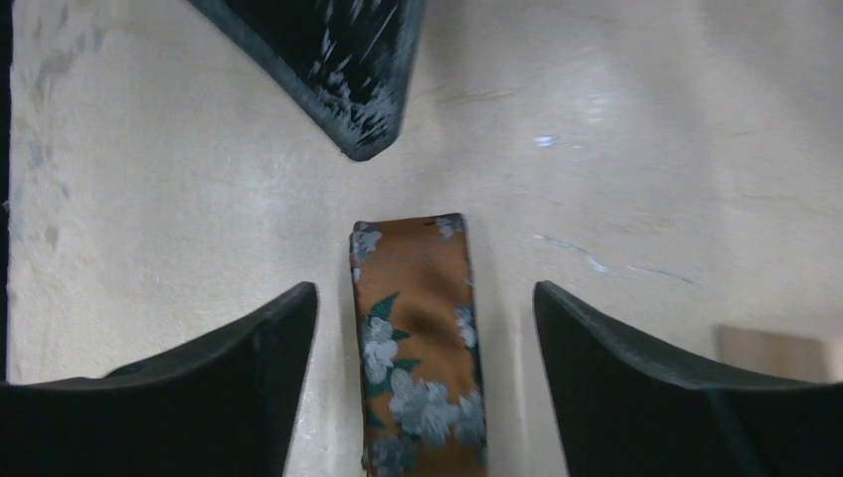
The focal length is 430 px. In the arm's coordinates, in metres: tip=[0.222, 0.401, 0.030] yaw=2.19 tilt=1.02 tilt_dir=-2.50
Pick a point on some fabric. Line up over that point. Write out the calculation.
Fabric: at (422, 288)
Where the gripper would land: (424, 289)
Offset right in the picture: about 0.000 m
Offset up in the picture: about 0.000 m
Picture right, in the arm's axes = (cos(yaw), sin(yaw)) = (cos(2.19), sin(2.19)) = (-0.580, 0.814)
Picture up, in the arm's axes = (-sin(yaw), cos(yaw)) = (-0.814, -0.580)
Move = offset right * picture right + offset up * picture up = 0.000 * (-0.580, 0.814) + 0.000 * (-0.814, -0.580) = (0.000, 0.000) m
Goal = tip + move = (0.222, 0.401) + (0.000, 0.000) = (0.222, 0.401) m
Distance to move = sqrt(0.000^2 + 0.000^2) = 0.000 m
Lined up already (within 0.02 m)? 0.000 < 0.02, so yes
